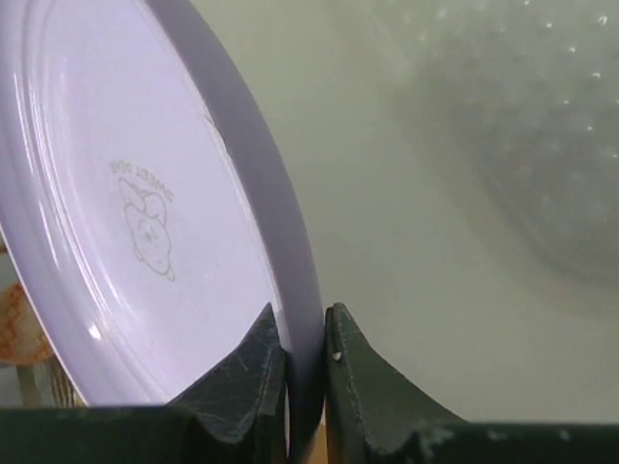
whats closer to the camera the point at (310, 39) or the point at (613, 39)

From the camera's viewpoint, the closer of the point at (310, 39) and the point at (613, 39) is the point at (613, 39).

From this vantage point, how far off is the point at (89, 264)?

The z-distance from the camera to the point at (89, 264) is 0.238 m.

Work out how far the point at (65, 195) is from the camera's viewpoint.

Looking through the camera, the point at (65, 195) is about 0.232 m away.

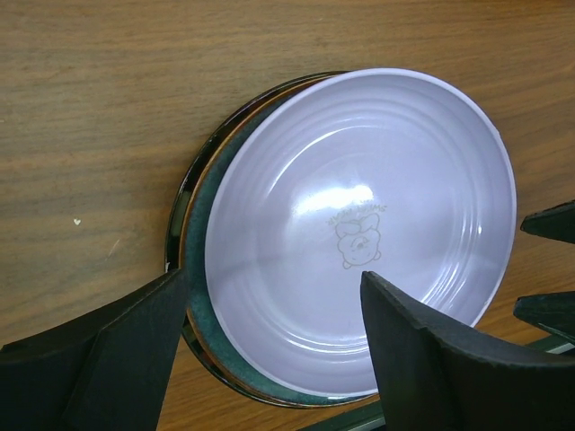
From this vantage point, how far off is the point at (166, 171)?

The z-distance from the camera to the point at (166, 171) is 0.205 m.

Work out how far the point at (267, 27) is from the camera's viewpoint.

Looking through the camera, the point at (267, 27) is about 0.206 m away.

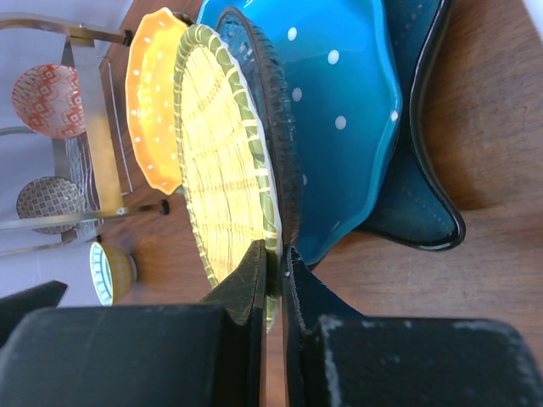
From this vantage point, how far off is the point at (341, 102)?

The z-distance from the camera to the point at (341, 102) is 0.182 m.

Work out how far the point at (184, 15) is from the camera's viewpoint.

Looking through the camera, the point at (184, 15) is about 0.329 m away.

